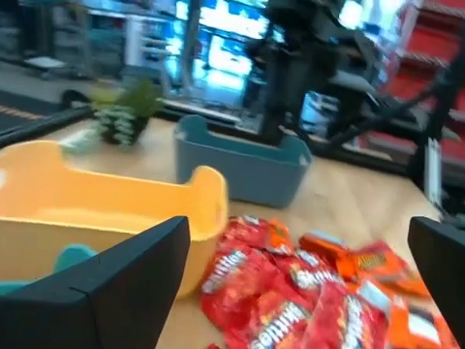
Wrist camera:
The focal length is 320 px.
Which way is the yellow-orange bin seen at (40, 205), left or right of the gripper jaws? left
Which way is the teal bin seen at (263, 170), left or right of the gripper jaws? left
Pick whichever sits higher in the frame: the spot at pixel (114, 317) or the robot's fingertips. the robot's fingertips
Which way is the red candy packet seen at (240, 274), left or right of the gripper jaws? left
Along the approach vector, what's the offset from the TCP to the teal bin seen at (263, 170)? 31.6 cm
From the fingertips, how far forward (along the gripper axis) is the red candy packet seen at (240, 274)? 15.4 cm
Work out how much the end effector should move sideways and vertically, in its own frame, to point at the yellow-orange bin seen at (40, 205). left by 25.6 cm; down by 8.3 cm
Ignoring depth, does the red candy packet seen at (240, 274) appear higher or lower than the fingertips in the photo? lower
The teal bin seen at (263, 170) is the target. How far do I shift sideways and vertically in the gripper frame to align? left by 2.2 cm; down by 8.3 cm
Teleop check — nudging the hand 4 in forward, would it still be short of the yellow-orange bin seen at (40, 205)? yes
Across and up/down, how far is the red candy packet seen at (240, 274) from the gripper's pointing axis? left by 4.1 cm; down by 13.4 cm
